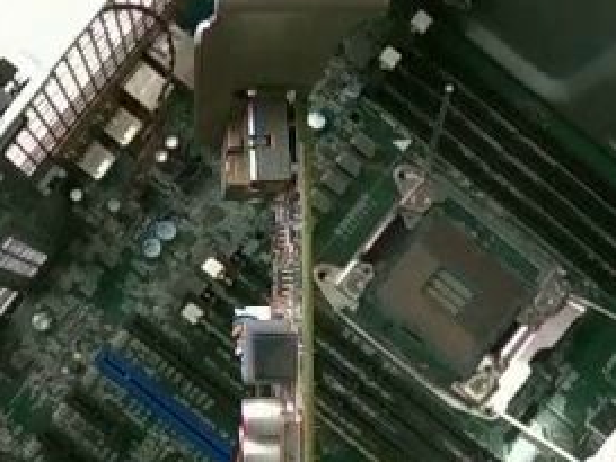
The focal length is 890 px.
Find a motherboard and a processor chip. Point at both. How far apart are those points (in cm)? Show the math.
Motherboard: pixel (535, 391), depth ≈ 38.7 cm
Processor chip: pixel (445, 289), depth ≈ 38.6 cm
Offset across the image ≈ 6.0 cm
Depth offset = 38.7 - 38.6 = 0.1 cm
Distance = √(offset across the image² + depth offset²) = √(6.0² + 0.1²) = 6.0 cm
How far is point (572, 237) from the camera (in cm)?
38.6
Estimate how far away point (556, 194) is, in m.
0.39
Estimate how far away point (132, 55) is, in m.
0.35
